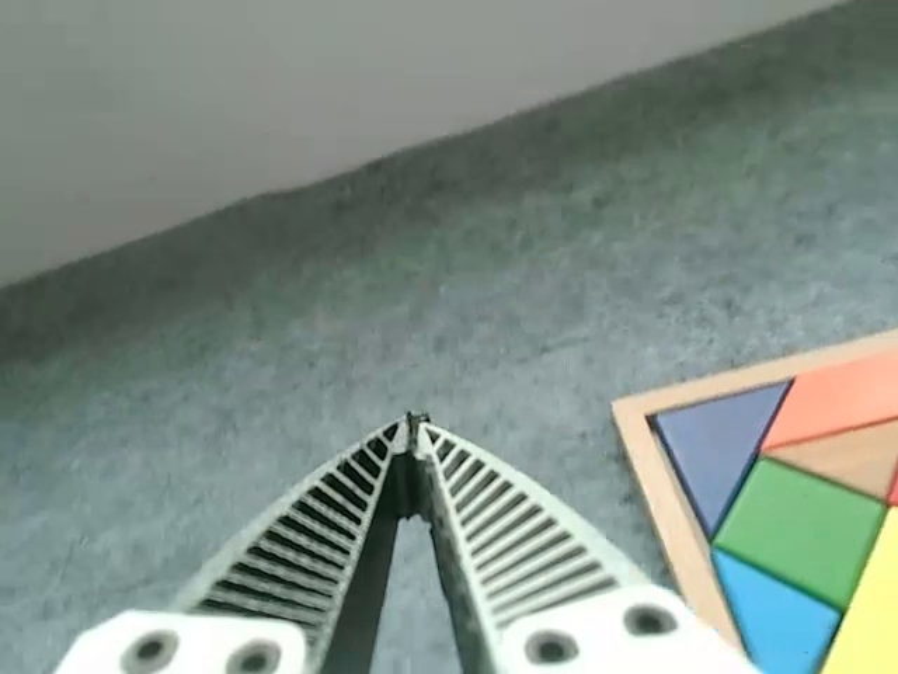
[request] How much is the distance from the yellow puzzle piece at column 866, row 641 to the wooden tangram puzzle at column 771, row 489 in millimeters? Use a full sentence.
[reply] The yellow puzzle piece at column 866, row 641 and the wooden tangram puzzle at column 771, row 489 are 46 mm apart.
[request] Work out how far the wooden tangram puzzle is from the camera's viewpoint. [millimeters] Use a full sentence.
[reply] Relative to the camera, the wooden tangram puzzle sits at a depth of 190 mm.
